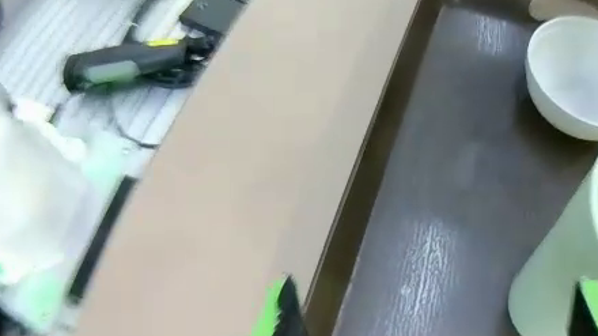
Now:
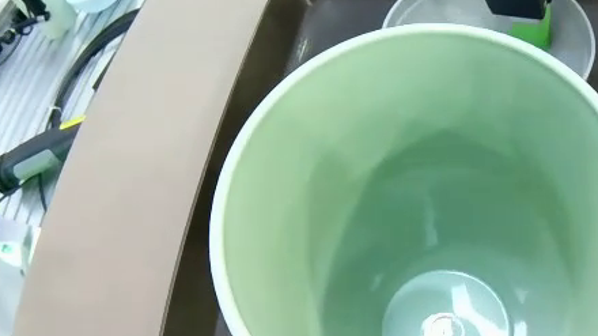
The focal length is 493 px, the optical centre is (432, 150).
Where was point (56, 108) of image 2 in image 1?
[133, 24]
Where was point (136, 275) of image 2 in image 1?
[279, 187]
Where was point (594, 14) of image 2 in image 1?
out of view
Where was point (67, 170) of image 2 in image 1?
[202, 85]
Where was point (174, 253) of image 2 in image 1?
[319, 175]
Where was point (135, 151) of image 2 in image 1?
[279, 85]
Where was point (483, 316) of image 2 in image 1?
hidden
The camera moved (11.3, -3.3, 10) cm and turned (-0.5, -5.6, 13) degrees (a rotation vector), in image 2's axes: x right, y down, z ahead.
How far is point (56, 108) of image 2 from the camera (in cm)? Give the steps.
Match in image 1: (133, 24)
Lens distortion: too large to triangulate
Depth ≈ 51.8 cm
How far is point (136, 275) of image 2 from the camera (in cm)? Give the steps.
Match in image 1: (279, 187)
Lens distortion: too large to triangulate
Depth ≈ 26.0 cm
